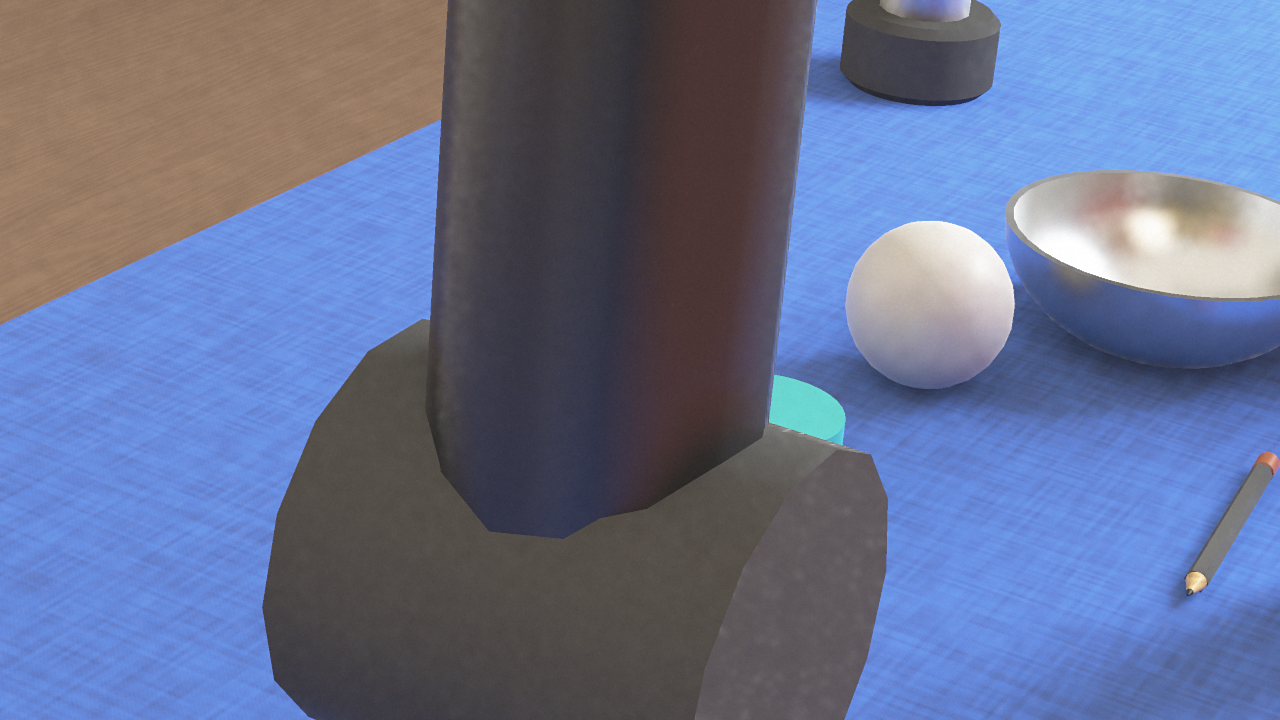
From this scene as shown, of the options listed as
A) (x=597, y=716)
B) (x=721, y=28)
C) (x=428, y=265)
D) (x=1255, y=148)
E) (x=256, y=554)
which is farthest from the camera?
(x=1255, y=148)

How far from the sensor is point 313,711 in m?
0.568

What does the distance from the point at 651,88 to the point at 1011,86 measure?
75.2cm

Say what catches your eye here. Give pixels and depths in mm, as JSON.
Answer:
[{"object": "ball", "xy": [930, 304], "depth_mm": 880}]

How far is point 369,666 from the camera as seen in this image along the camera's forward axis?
21.20 inches

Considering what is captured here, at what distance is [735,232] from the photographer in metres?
0.500

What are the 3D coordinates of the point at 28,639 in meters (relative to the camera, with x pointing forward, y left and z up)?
(0.727, 0.165, -0.075)

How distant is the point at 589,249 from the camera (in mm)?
493

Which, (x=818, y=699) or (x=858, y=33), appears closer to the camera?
(x=818, y=699)

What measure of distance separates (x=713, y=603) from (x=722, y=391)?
0.134 feet

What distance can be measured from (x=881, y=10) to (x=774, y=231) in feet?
2.256

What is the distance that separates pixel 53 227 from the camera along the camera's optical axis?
8.593ft

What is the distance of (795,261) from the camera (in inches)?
39.64

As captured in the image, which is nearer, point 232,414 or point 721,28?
point 721,28

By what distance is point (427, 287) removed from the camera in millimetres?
959

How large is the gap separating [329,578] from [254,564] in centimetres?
24.0

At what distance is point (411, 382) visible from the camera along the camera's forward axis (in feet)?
1.797

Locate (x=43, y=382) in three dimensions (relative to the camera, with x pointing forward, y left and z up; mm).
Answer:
(867, 192, -7)
